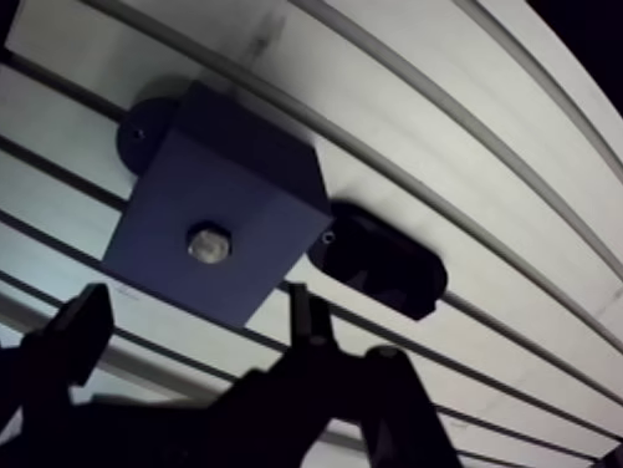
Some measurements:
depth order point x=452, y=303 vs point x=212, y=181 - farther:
Point x=452, y=303
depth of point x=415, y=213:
284 mm
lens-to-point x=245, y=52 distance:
221 mm
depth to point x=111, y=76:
219 mm
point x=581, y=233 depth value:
312 mm
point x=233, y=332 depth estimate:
325 mm
